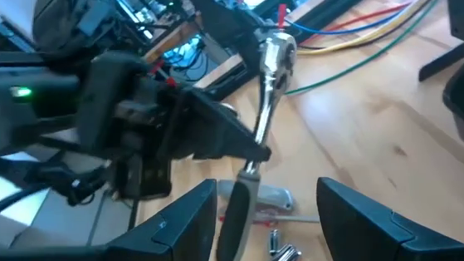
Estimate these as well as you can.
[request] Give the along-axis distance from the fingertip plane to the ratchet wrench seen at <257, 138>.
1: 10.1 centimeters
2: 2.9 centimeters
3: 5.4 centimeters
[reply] 1
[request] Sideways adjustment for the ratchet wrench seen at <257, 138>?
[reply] Left: 0.6 centimeters
